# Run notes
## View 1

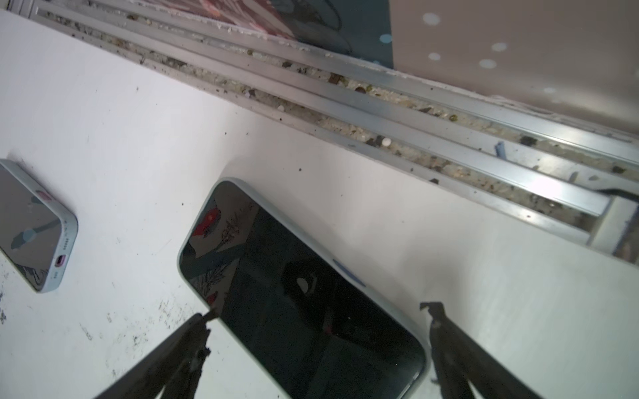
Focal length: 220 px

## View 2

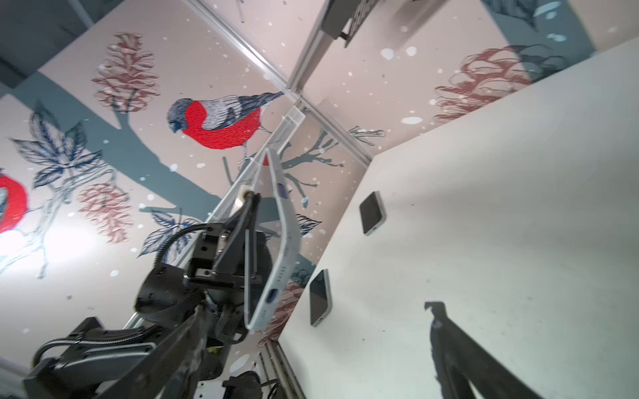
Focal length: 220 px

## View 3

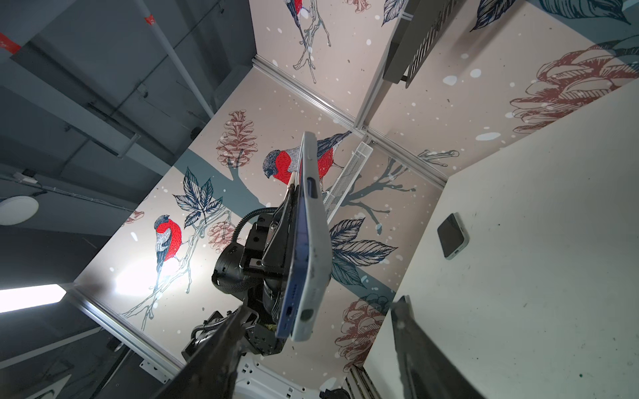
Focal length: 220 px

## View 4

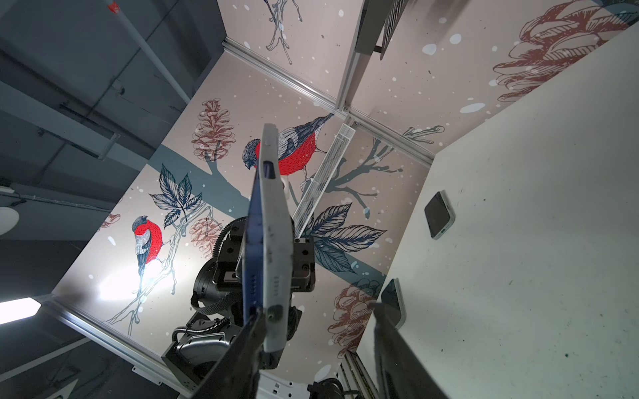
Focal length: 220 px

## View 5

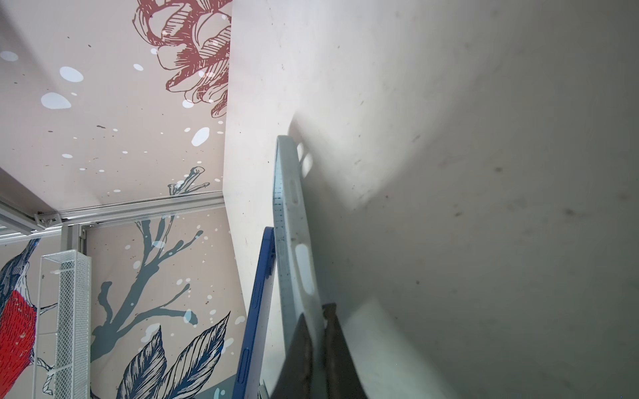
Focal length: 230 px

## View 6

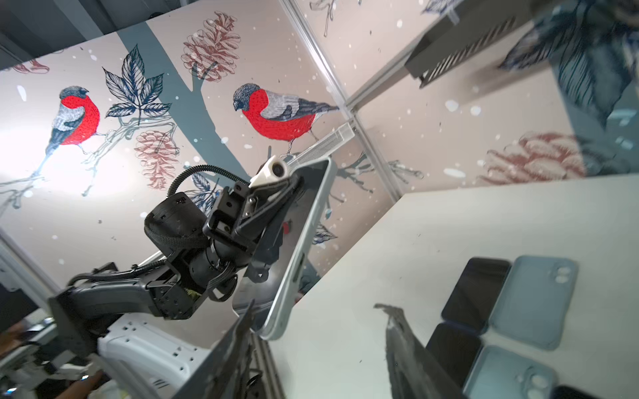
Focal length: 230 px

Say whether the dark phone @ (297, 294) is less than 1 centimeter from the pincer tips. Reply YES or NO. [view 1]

NO

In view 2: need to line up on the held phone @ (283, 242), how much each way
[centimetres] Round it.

left 2 and up 1

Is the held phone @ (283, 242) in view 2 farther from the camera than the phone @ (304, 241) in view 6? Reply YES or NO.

NO

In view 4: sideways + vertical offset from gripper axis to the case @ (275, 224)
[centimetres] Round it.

left 2 and up 4

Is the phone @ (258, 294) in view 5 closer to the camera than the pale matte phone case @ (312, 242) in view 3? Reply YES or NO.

NO

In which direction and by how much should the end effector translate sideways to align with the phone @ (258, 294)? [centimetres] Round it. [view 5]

left 4

